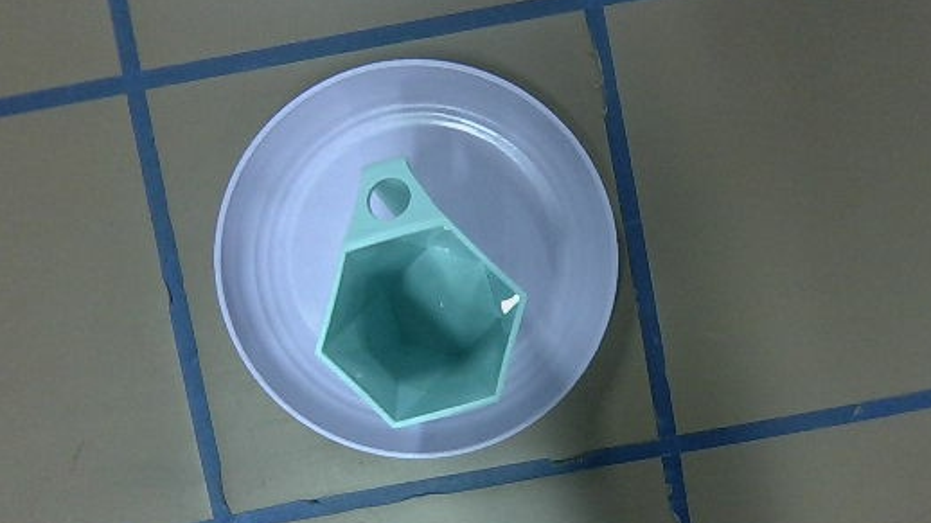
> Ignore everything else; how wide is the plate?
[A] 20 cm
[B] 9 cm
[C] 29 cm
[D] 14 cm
[A]
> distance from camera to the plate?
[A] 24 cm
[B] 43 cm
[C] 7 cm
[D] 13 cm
[B]
